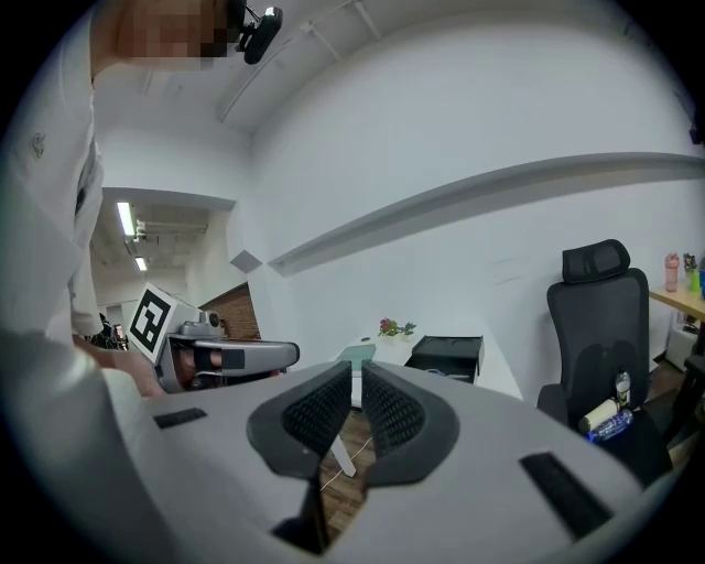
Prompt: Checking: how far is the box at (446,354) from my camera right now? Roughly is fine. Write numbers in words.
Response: forty-eight centimetres

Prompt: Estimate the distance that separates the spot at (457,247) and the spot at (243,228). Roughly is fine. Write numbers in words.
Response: one hundred fifty-three centimetres

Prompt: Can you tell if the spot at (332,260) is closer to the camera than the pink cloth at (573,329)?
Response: not in this picture

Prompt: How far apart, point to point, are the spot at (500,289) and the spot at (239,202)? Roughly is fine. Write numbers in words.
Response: one hundred ninety-five centimetres

